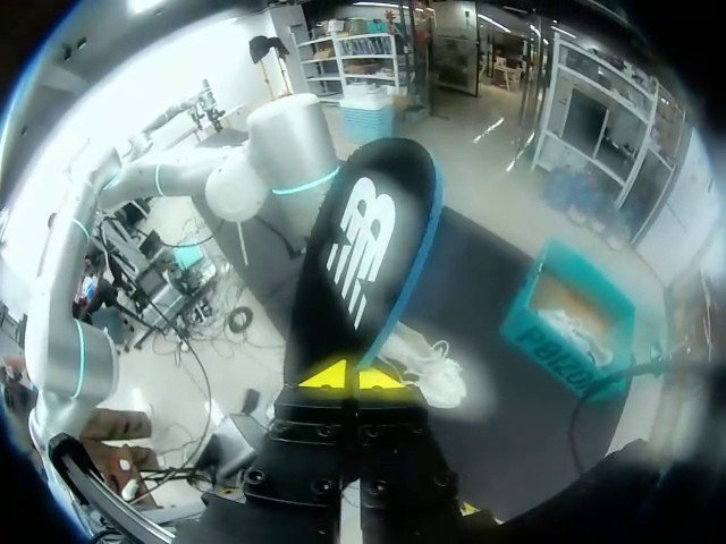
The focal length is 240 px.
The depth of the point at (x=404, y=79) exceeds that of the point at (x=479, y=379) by 82 inches.
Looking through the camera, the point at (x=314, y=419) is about 3 inches away.
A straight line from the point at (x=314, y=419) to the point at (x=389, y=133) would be 119 inches long.
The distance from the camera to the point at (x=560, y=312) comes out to 18 inches.
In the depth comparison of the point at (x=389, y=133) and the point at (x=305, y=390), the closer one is the point at (x=305, y=390).
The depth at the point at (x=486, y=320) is 22 inches.
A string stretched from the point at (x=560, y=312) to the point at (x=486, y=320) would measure 9 inches.
